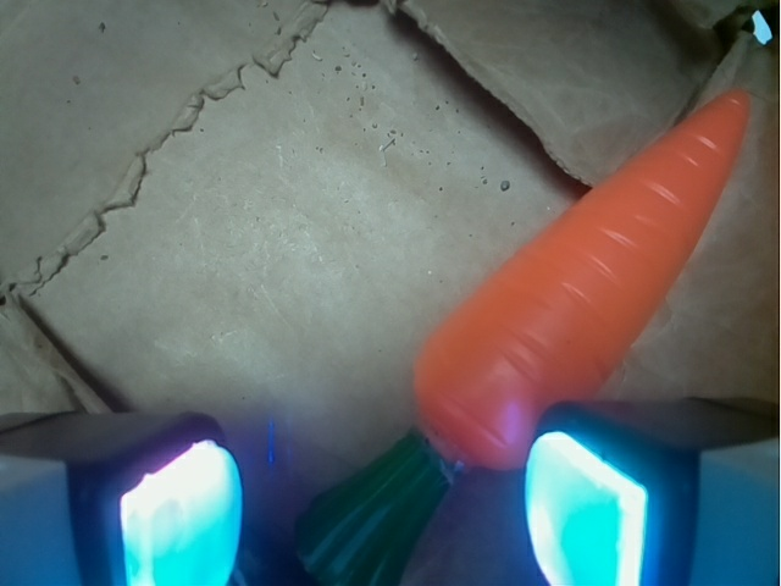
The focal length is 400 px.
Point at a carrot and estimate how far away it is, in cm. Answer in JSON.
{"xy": [541, 336], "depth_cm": 6.8}
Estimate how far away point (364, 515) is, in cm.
7.1
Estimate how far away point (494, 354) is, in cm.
6.8
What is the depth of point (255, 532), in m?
0.080
